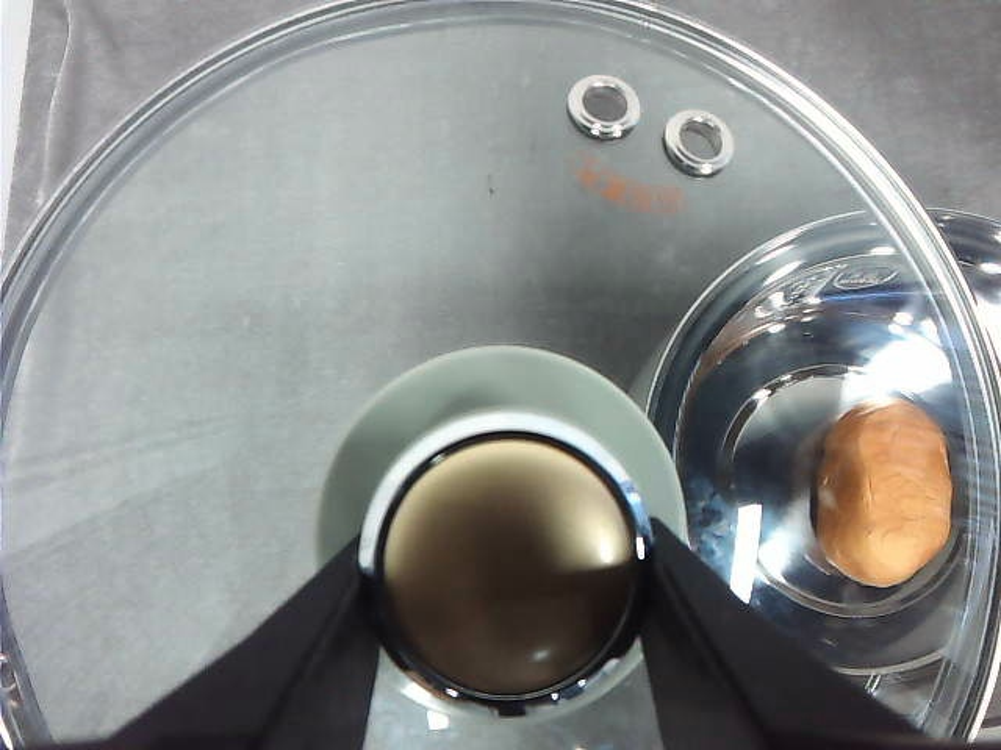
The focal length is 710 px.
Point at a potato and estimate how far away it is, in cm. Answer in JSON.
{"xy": [884, 485], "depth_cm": 33.3}
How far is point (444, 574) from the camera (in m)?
0.10
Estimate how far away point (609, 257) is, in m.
0.48
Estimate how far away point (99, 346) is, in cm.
49.7
